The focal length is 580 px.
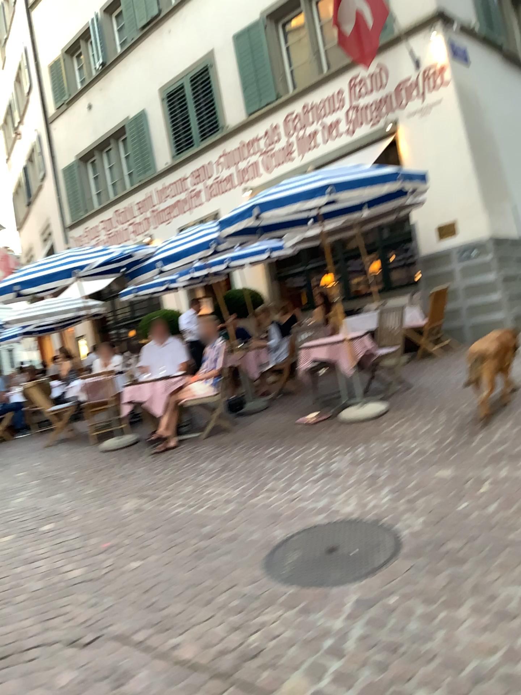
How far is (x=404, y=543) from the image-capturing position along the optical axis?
112 inches

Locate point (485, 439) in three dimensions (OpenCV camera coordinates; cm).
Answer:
(157, 69, 402)

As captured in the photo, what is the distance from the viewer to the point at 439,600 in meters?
2.31

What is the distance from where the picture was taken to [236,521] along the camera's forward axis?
3650 millimetres

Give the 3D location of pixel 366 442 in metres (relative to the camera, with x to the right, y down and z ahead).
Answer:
(0.87, 0.83, 4.69)

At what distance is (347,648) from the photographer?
214 cm

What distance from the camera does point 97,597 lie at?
121 inches

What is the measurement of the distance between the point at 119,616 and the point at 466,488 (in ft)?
6.57

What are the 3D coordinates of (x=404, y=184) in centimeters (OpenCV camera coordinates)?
(114, -122, 453)

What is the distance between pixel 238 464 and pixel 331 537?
1.87 metres

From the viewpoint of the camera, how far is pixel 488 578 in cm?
239

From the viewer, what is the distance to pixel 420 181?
15.4ft

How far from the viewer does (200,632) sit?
2.50 meters

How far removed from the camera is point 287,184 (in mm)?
4797

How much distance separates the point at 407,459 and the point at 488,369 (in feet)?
3.07

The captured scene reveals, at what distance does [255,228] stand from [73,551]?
273 cm

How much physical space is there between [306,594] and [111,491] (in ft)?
8.99

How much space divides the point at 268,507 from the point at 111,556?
40.2 inches
